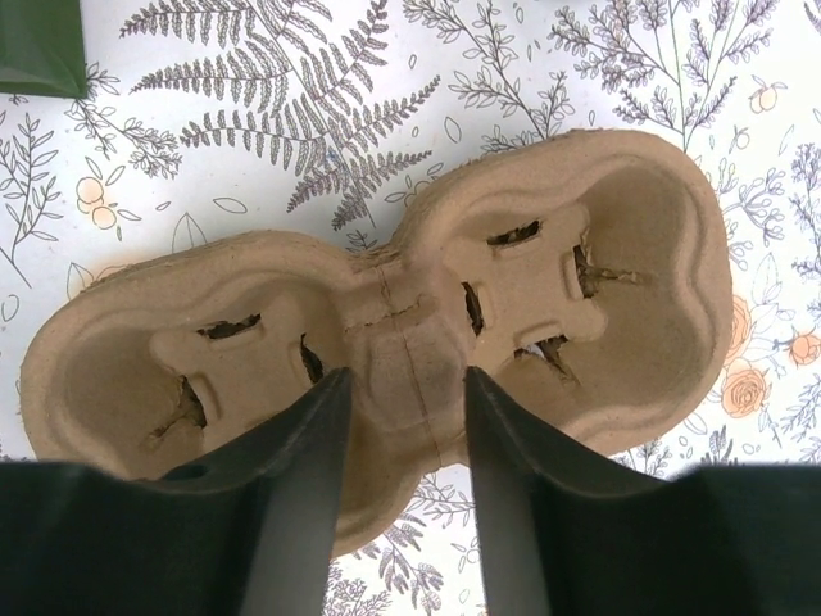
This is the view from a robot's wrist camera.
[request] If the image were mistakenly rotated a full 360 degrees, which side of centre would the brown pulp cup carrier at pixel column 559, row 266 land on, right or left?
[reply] Right
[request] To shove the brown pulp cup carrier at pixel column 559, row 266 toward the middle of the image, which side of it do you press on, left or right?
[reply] Right
